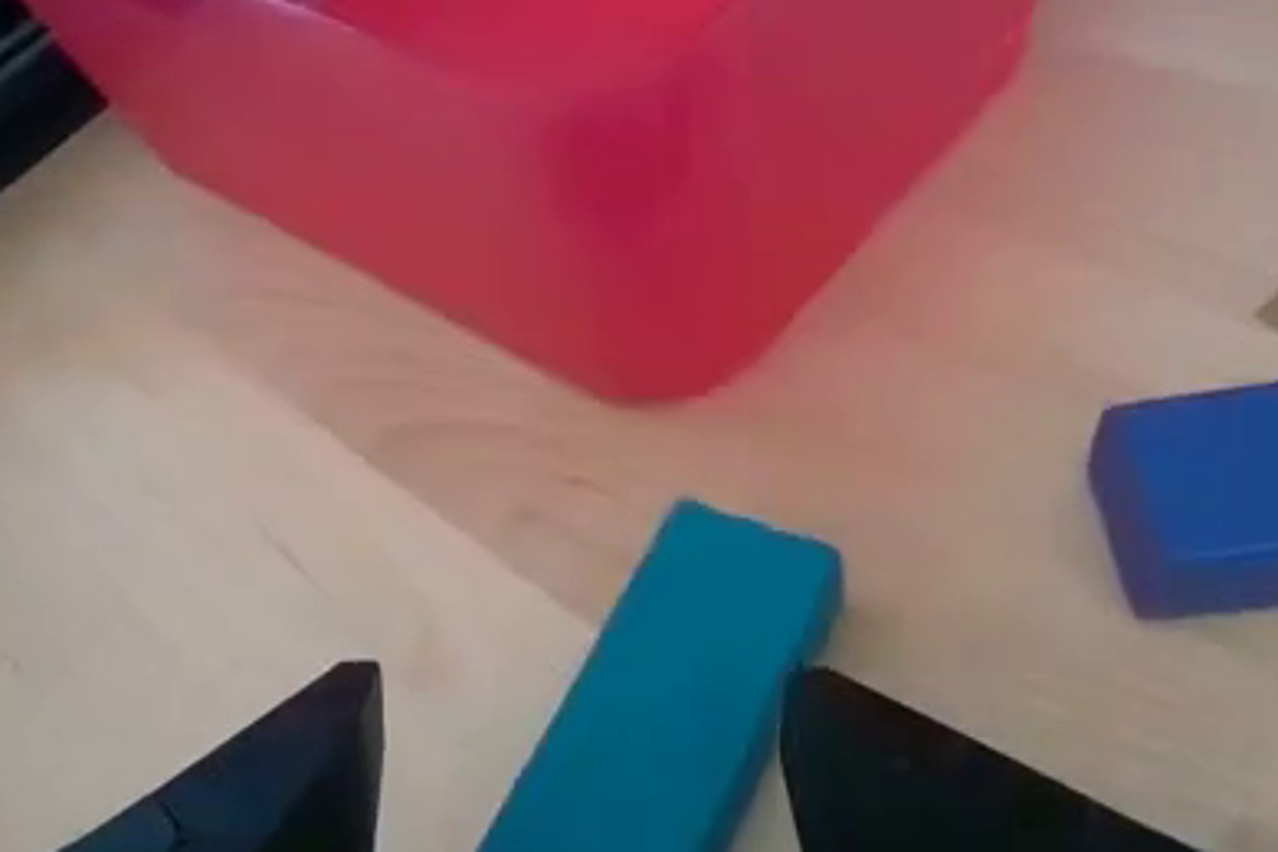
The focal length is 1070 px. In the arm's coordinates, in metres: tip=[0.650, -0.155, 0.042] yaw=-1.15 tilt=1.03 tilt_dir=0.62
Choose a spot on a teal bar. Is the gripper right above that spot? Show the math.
Teal bar: pixel (627, 797)
Spot straight below the gripper: (637, 800)
Gap right in the image ≈ -0.001 m
Gap up in the image ≈ 0.000 m
Image right, in the arm's axes = (cos(yaw), sin(yaw)) = (cos(-1.15), sin(-1.15)) = (0.408, -0.913)
Image up, in the arm's axes = (-sin(yaw), cos(yaw)) = (0.913, 0.408)
Move = gap right × image right + gap up × image up = -0.001 × (0.408, -0.913) + 0.000 × (0.913, 0.408) = (0.000, 0.001) m
Target = tip + move = (0.650, -0.155) + (0.000, 0.001) = (0.650, -0.154) m
Distance to move = √(0.000² + 0.001²) = 0.001 m
Lined up (within 0.02 m)? 0.001 < 0.02, so yes
